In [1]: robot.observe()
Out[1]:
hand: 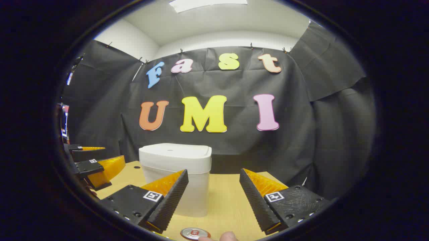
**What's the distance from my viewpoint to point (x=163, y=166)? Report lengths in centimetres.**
21.0

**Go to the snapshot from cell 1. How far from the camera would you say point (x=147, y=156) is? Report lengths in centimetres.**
21.0

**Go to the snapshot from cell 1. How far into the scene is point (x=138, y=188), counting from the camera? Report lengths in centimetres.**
6.1

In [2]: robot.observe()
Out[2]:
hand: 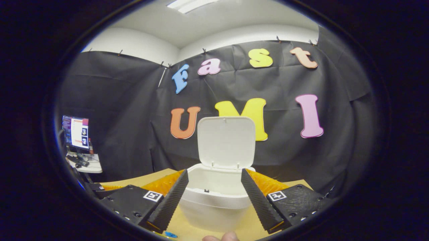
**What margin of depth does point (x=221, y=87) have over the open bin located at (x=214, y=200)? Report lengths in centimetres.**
61.8

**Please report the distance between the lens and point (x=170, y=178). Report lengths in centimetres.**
10.8

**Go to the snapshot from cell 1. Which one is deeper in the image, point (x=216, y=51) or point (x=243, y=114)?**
point (x=216, y=51)

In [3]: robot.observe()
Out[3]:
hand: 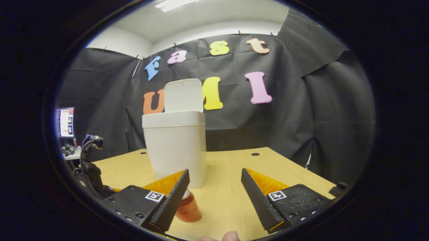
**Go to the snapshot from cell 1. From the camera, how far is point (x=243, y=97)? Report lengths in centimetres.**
76.2

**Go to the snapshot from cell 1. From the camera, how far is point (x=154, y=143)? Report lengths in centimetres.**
78.6

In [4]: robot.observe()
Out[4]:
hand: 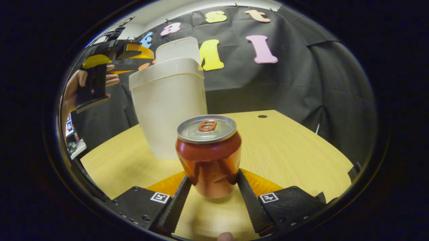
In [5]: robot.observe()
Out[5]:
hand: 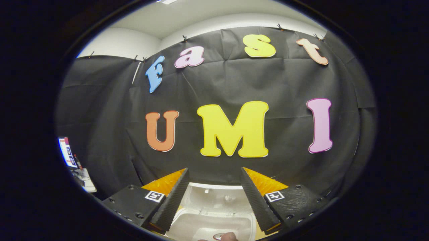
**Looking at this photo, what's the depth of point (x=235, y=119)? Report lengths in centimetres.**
50.6

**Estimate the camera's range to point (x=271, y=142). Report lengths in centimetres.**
44.5

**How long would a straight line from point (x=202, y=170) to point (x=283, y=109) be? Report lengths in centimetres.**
56.3

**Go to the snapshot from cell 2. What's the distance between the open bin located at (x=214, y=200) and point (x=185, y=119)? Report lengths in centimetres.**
78.8

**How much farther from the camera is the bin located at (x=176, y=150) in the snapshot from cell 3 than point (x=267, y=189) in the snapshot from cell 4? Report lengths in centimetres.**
20.8

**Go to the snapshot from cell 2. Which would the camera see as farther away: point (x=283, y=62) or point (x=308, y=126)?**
point (x=283, y=62)

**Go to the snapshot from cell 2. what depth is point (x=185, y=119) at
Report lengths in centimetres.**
88.0

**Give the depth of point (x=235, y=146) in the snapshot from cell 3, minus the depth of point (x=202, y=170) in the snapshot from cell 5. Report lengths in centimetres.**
21.8

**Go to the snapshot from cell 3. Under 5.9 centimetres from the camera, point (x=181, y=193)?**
no

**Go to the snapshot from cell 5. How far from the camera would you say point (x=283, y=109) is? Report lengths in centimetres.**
42.6

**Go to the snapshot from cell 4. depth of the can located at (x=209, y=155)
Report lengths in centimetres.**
7.8

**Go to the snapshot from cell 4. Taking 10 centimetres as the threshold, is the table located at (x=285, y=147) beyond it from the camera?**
yes

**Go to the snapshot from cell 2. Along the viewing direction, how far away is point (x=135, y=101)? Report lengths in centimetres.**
92.6

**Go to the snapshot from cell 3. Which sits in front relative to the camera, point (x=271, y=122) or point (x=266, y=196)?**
point (x=266, y=196)

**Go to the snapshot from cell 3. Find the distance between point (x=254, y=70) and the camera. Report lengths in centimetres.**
72.5

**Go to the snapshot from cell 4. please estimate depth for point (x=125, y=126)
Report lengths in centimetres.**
88.5

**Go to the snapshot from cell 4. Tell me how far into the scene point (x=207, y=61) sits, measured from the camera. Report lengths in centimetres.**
63.4

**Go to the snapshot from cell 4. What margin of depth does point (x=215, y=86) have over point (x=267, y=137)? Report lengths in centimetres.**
34.7

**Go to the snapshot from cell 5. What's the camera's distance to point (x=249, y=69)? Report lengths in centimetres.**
47.6

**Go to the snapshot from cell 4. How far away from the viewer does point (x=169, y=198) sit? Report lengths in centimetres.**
6.3

